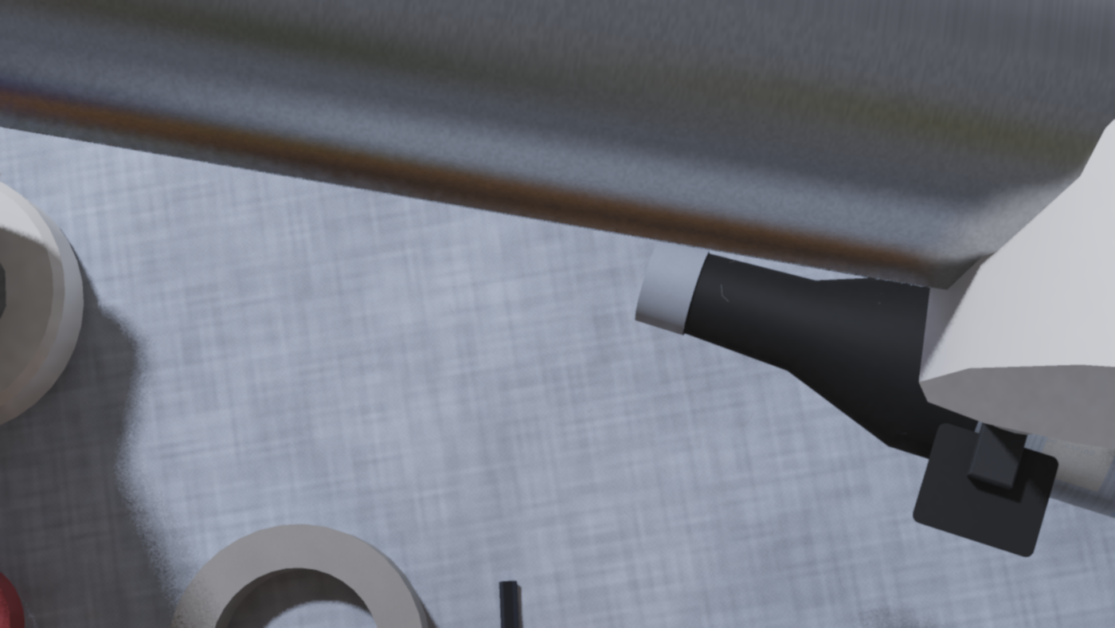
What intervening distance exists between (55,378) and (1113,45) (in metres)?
0.640

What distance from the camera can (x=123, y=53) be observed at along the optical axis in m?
0.250

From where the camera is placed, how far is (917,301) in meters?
0.556

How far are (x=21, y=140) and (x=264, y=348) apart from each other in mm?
159

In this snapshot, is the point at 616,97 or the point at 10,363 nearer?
the point at 616,97

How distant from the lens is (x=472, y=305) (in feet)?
2.656

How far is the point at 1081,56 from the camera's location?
0.250 meters

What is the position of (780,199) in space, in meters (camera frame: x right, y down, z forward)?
(0.034, -0.017, 0.260)

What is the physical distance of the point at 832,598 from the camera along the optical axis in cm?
77.9

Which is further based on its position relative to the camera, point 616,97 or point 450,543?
point 450,543

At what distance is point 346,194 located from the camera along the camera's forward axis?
0.822 metres

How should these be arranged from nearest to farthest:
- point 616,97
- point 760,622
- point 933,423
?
1. point 616,97
2. point 933,423
3. point 760,622

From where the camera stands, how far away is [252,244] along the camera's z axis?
2.688 ft

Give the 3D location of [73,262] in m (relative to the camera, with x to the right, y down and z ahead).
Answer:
(-0.226, -0.024, 0.810)

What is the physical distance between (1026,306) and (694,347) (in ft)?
1.786

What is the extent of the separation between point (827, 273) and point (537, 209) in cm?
54.9

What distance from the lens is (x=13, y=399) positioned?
78.3 cm

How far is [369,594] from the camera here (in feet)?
2.507

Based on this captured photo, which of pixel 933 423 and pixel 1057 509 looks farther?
pixel 1057 509

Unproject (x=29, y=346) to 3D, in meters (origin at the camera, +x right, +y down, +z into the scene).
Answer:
(-0.237, 0.015, 0.780)

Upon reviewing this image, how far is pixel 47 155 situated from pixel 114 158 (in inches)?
1.28

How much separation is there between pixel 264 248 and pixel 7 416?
140mm

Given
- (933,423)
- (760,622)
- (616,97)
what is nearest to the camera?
(616,97)
